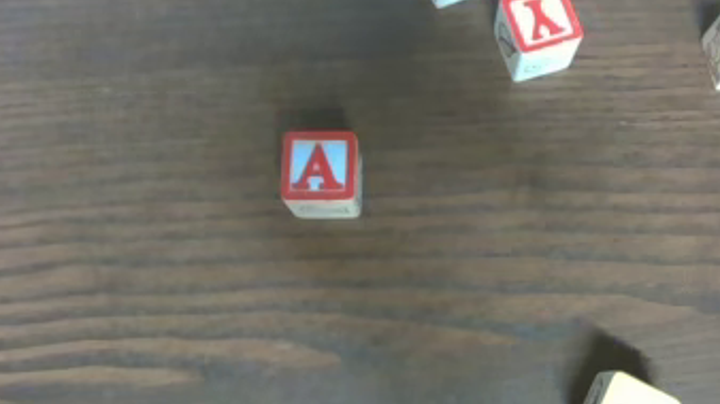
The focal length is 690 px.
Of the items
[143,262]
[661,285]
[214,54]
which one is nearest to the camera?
[661,285]

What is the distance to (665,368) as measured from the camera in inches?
11.31

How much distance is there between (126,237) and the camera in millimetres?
324

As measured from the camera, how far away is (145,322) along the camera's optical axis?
0.313m

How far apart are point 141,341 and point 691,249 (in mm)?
246

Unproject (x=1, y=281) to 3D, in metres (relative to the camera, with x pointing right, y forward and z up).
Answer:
(-0.150, 0.323, -0.034)

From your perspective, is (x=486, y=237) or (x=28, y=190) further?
(x=28, y=190)

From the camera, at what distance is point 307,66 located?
1.110 ft

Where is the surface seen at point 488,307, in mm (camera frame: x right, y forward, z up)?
(57, 301, -47)

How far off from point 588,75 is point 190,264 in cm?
20.4

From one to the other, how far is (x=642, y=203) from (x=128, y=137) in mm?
237

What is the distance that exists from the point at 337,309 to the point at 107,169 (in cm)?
12.2

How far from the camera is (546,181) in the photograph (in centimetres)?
31.4

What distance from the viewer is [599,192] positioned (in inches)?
12.20

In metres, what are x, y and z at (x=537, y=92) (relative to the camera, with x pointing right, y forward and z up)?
(0.086, 0.325, 0.053)

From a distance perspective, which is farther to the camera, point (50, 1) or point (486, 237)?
point (50, 1)

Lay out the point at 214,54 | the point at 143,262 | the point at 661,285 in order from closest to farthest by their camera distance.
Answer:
the point at 661,285, the point at 143,262, the point at 214,54

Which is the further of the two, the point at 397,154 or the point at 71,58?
the point at 71,58

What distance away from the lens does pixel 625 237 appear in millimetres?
304

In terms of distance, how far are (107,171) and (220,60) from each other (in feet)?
0.234

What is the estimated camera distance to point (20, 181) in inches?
13.17

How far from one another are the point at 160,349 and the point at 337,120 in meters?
0.126

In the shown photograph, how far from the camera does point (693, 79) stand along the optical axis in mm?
320
